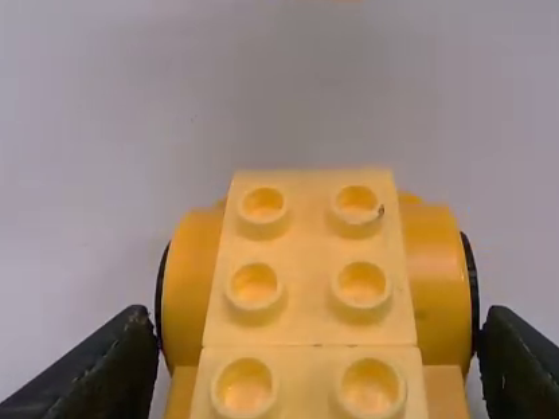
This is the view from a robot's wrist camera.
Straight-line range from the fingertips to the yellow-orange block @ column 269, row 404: 1.3 in.
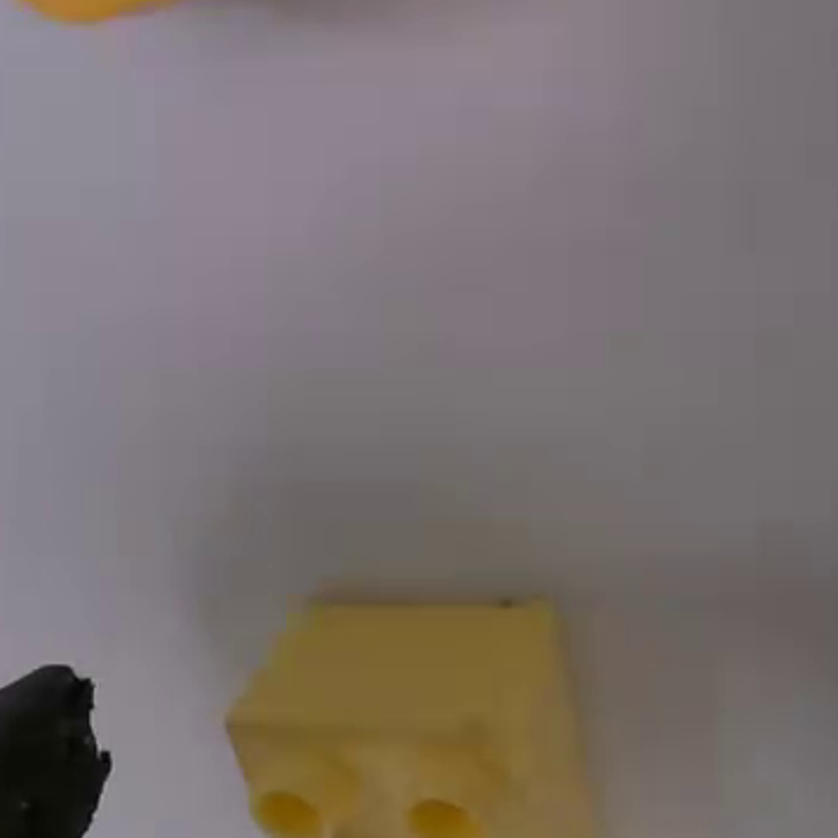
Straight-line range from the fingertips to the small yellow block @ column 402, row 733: 0.7 in.
